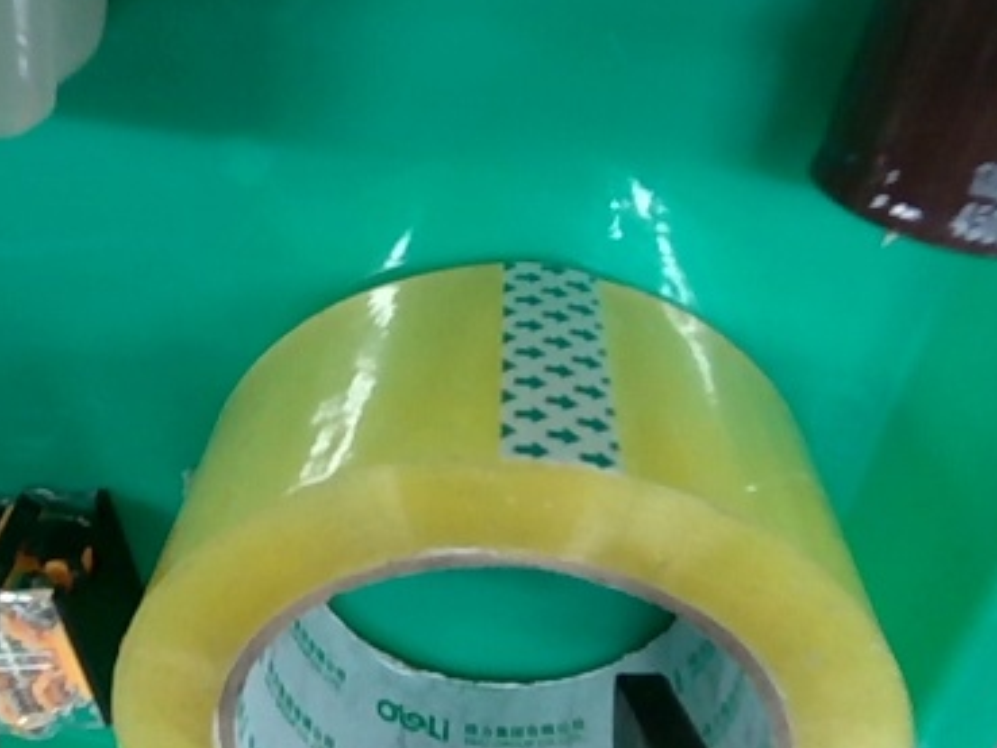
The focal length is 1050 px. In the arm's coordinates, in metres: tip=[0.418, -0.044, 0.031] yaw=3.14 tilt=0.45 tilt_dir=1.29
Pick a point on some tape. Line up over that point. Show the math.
Tape: at (490, 414)
Spot straight below the gripper: (345, 539)
Gap right in the image ≈ 0.026 m
Gap up in the image ≈ 0.059 m
Image right, in the arm's axes = (cos(yaw), sin(yaw)) = (cos(3.14), sin(3.14)) = (-1.000, 0.002)
Image up, in the arm's axes = (-sin(yaw), cos(yaw)) = (-0.002, -1.000)
Move = gap right * image right + gap up * image up = 0.026 * (-1.000, 0.002) + 0.059 * (-0.002, -1.000) = (-0.026, -0.059) m
Goal = tip + move = (0.418, -0.044) + (-0.026, -0.059) = (0.392, -0.103) m
Length of the move = sqrt((-0.026)^2 + (-0.059)^2) = 0.064 m
Lined up before the move (within 0.02 m)? 0.064 >= 0.02, so no
